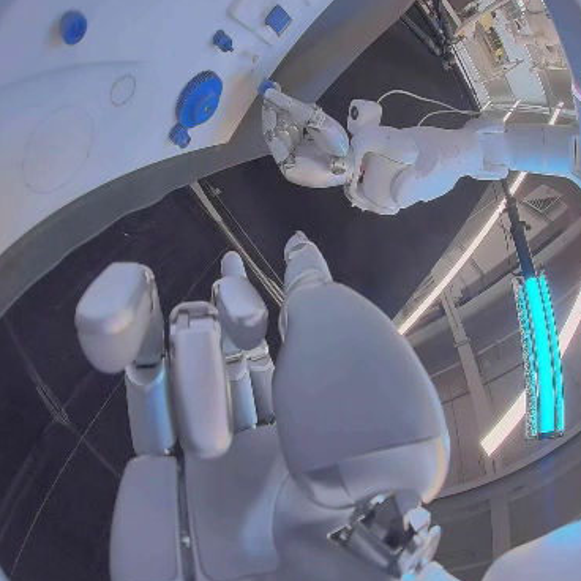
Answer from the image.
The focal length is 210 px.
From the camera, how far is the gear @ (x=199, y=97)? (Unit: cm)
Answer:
Roughly 18.1 cm from the viewpoint.
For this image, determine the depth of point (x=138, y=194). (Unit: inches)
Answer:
9.5 in.
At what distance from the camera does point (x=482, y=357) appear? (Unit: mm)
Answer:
1974 mm from the camera.
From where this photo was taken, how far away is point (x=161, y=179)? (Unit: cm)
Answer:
About 27.1 cm.
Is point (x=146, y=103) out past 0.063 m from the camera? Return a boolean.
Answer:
True
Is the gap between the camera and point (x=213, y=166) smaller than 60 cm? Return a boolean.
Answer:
True
